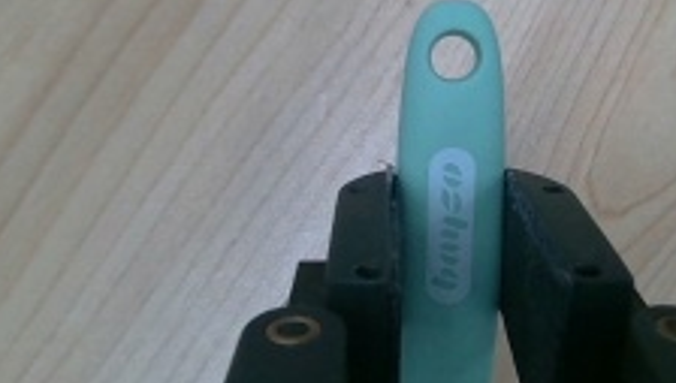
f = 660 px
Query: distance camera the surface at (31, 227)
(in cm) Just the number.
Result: 17.2
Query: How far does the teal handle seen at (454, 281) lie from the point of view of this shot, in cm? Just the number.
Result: 9.4
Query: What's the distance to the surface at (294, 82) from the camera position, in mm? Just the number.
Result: 165
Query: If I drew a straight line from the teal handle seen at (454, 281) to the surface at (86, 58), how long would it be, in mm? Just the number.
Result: 124
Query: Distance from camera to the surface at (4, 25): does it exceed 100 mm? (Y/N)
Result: Y
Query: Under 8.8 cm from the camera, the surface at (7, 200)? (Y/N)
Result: N
